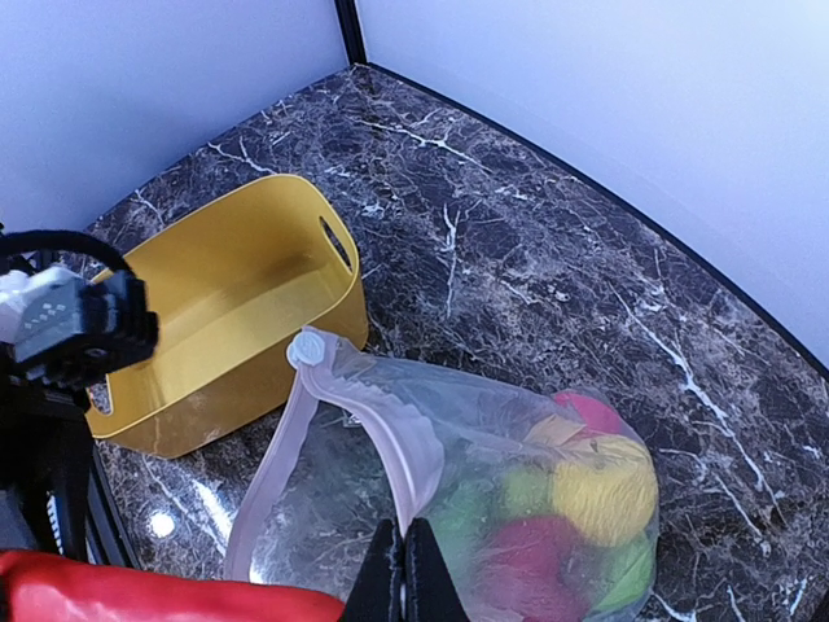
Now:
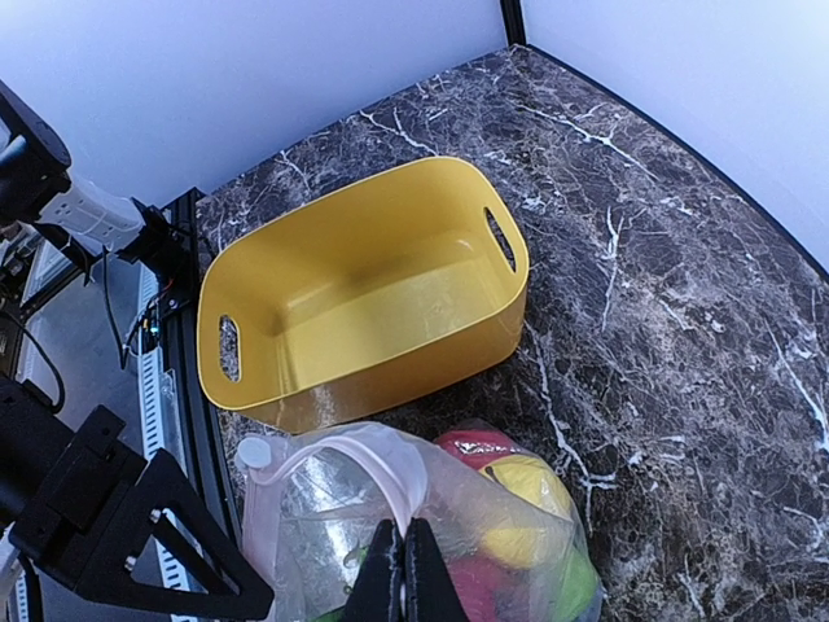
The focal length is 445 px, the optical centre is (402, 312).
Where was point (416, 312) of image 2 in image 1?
[269, 326]
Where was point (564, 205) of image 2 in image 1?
[401, 207]
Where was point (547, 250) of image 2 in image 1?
[388, 251]
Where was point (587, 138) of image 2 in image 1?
[422, 142]
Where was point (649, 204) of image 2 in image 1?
[484, 195]
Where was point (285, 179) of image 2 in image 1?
[141, 217]
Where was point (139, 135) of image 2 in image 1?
[0, 185]
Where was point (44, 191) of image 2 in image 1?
moved
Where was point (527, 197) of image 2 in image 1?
[366, 205]
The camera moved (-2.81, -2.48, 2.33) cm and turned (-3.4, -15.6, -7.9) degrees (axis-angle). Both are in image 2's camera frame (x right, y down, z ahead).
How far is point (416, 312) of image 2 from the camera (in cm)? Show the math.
Match in image 1: (269, 326)
Lens distortion: small
With the camera's turn undone = (269, 326) rotated by (3.4, 15.6, 7.9) degrees = (395, 290)
Parallax in y = 290 - 312 = -22 px
Pixels from centre = 290 - 312 = -22 px
Depth = (focal length * move down - pixels from centre * move ahead) / parallax = (445 * (-2.48) - (-22) * 2.33) / (-22) = (-1103.6 - (-51.26)) / (-22) = -1052.34 / (-22) = 47.8 cm
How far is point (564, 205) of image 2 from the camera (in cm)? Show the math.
Match in image 1: (401, 207)
Lens distortion: too large to triangulate
Estimated depth ~ 50.7 cm
